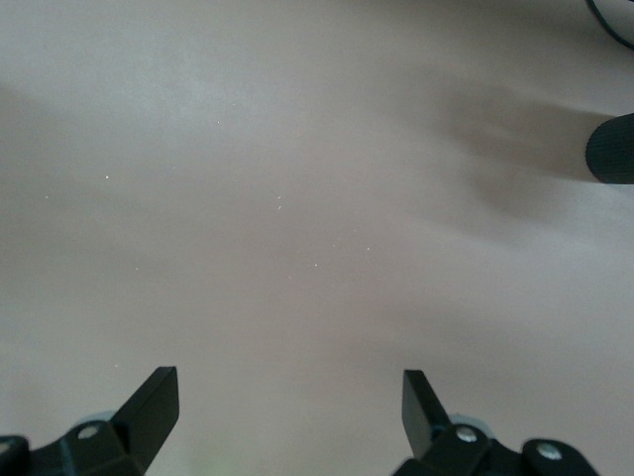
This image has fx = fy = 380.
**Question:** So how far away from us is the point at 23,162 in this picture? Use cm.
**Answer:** 58.1 cm

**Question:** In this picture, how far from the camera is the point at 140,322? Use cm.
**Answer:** 61.4 cm

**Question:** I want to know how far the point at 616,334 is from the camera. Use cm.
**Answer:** 59.6 cm

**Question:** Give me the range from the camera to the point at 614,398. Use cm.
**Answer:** 61.2 cm

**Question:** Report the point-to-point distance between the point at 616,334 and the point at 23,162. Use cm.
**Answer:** 95.8 cm

